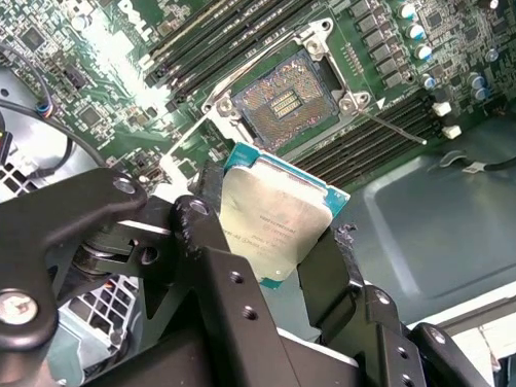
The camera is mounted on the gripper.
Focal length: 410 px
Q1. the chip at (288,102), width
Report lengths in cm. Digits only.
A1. 6.0

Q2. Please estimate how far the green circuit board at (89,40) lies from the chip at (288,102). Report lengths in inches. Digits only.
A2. 5.4

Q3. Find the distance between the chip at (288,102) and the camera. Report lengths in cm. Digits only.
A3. 28.4

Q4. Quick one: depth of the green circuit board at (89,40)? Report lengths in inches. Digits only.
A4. 10.4

